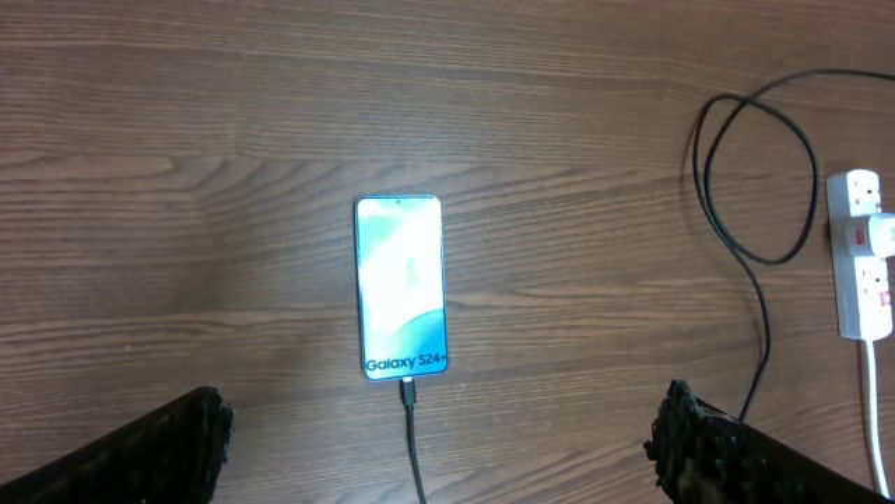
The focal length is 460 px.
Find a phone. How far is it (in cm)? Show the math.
Location: (396, 219)
Opposite edges: (396, 196), (405, 375)
Apparent size = sqrt((405 - 396)^2 + (375 - 196)^2) = 179 px
Real size ≈ 15.6 cm
Depth = focal length * real size / apparent size = 460 * 15.6 / 179 = 40.1 cm
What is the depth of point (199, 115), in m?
0.366
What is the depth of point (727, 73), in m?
0.528
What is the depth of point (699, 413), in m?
0.085
